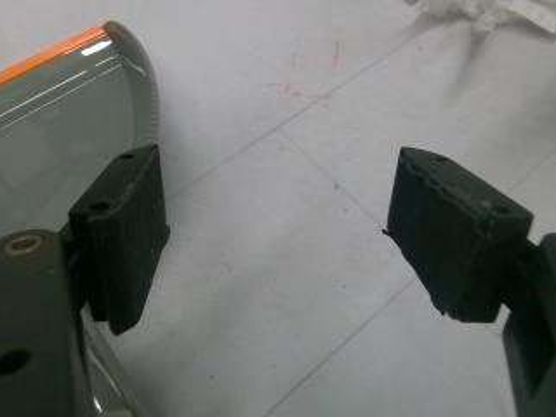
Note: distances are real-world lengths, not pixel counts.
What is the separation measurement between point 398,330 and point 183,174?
11.2cm

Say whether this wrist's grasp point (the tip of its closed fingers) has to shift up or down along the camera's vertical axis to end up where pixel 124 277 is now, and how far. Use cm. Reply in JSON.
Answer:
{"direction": "down", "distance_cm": 1.9}

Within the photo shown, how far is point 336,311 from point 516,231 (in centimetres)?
8.2

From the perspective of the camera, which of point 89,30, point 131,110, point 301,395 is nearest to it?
point 301,395

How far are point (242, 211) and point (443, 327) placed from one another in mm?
92

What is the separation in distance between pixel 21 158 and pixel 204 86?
0.098 meters

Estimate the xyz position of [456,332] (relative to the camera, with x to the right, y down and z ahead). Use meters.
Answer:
(0.066, 0.046, 0.144)

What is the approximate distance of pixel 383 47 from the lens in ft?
0.700

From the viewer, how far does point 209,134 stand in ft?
0.606

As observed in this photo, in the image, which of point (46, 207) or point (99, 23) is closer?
point (46, 207)

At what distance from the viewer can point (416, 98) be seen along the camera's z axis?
197mm

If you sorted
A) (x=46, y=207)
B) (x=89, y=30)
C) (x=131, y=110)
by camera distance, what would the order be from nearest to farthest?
(x=46, y=207)
(x=131, y=110)
(x=89, y=30)

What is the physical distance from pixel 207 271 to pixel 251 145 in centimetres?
6.6

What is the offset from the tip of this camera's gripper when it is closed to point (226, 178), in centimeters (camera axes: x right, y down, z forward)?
(-2.2, -0.9, 6.6)

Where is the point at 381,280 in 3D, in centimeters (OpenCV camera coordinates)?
(4.1, 2.9, 15.3)

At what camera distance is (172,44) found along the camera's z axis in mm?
213

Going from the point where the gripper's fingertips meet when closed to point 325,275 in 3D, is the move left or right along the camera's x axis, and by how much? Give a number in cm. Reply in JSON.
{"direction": "right", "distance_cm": 2.1}

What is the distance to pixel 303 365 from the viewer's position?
137mm

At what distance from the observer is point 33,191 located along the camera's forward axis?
0.547ft

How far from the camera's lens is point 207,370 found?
5.34 inches

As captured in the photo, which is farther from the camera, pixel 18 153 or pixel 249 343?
pixel 18 153

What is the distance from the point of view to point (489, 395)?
0.440 feet

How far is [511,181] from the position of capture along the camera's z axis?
17.3 centimetres

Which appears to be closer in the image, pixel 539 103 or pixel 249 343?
pixel 249 343

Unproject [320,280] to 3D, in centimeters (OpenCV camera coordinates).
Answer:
(1.7, 2.9, 15.2)

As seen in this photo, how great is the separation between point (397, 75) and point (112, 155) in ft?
0.499

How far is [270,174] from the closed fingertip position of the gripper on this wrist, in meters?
0.068
